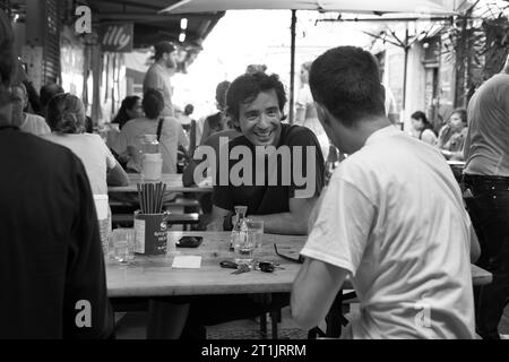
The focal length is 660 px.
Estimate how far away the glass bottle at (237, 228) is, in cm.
267.4
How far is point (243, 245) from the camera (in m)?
2.561
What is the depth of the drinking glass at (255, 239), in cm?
267.2
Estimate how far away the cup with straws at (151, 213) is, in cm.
252.1
